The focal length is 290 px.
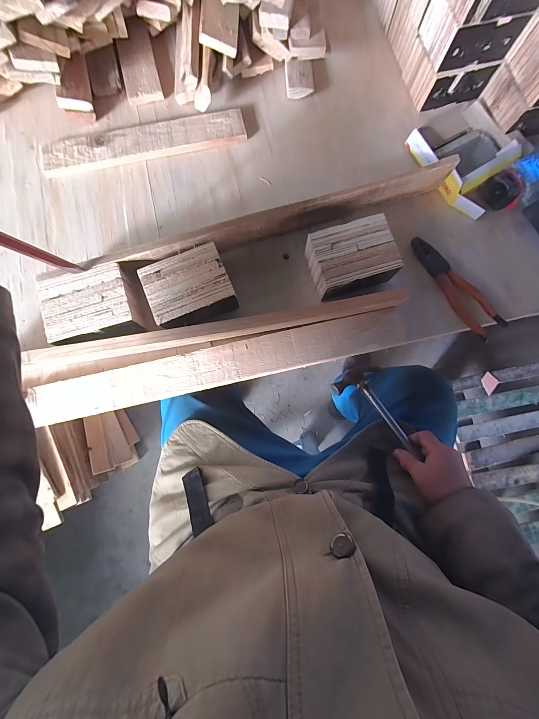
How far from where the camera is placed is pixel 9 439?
0.252 metres

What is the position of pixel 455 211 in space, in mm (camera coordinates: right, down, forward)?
(330, -262, 522)

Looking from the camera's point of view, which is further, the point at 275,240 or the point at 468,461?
the point at 468,461

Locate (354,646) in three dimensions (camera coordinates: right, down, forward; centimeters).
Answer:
(5.1, 17.2, 17.7)

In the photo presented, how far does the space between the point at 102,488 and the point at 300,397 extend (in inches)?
29.80

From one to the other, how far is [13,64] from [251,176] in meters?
0.384

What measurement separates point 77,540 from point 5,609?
37.97 inches

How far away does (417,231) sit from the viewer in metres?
0.502

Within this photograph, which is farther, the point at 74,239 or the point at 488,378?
the point at 488,378

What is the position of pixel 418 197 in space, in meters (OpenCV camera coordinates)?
(0.263, -0.286, 0.519)

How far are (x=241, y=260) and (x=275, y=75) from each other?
0.392m

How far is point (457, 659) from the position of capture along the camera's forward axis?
19.1 cm

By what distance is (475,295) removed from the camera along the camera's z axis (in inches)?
18.78

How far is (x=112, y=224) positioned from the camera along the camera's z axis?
508 mm

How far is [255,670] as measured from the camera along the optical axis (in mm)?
153

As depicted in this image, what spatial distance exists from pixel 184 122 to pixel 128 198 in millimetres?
171

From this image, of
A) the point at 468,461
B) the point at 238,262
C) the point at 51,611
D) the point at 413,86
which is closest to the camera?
the point at 51,611

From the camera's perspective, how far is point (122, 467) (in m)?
1.037

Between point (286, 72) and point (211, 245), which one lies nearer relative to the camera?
point (211, 245)

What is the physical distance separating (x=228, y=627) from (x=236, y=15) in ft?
2.614

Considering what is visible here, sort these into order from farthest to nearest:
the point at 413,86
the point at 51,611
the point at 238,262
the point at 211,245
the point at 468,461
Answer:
1. the point at 468,461
2. the point at 413,86
3. the point at 238,262
4. the point at 211,245
5. the point at 51,611

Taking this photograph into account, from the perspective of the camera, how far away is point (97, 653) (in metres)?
0.176

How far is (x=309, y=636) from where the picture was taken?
17.6 centimetres
